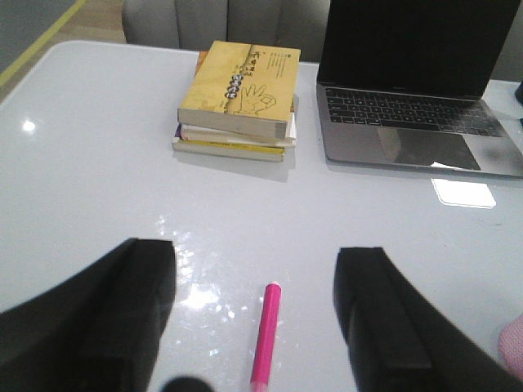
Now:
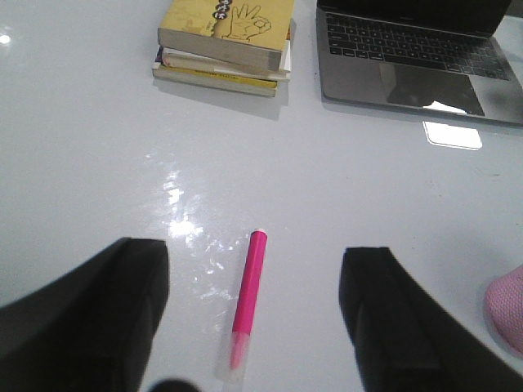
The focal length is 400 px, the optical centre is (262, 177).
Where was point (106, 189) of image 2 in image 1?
hidden
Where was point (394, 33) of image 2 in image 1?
[389, 102]
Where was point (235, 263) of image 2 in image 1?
[251, 317]
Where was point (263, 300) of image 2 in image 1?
[279, 351]
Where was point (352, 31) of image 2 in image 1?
[350, 101]
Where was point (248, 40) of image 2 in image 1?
[256, 114]
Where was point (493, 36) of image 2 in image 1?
[482, 98]
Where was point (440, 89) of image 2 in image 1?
[437, 148]
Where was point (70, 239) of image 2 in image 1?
hidden
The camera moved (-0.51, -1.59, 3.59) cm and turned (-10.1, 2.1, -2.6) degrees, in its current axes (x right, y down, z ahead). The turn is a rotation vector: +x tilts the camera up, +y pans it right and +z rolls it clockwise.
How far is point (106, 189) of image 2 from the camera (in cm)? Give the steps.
In image 1: hidden, so can't triangulate
Depth by eye ≈ 39.3 cm
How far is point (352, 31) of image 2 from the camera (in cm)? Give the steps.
In image 1: (350, 101)
Lens distortion: small
With the camera's turn undone = (350, 101) rotated by (10.1, -2.1, 2.6) degrees = (344, 30)
Disparity in x = 344 - 352 = -8 px, too small to triangulate
Depth by eye ≈ 61.0 cm
